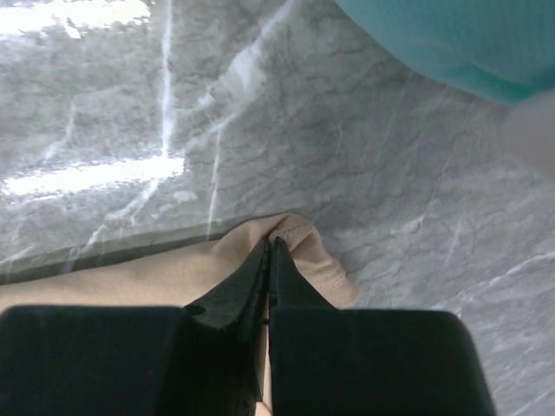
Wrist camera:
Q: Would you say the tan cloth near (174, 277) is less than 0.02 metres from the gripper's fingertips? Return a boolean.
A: False
